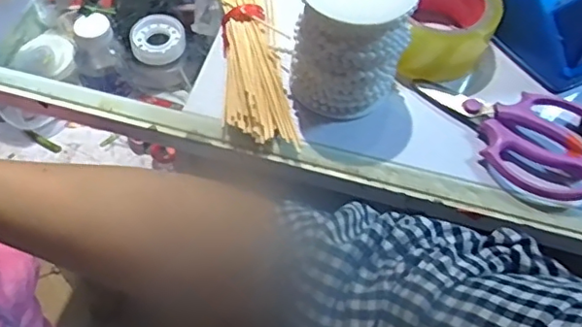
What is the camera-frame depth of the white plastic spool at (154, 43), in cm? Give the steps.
Opposite edges: (129, 40), (186, 40)
Actual span parallel to the image plane ≈ 5.4 cm
Span in the image = 186 - 129 = 57 px
Focal length ≈ 580 px
Distance = focal length · actual span / span in the image = 580 · 5.4 / 57 = 54.9 cm
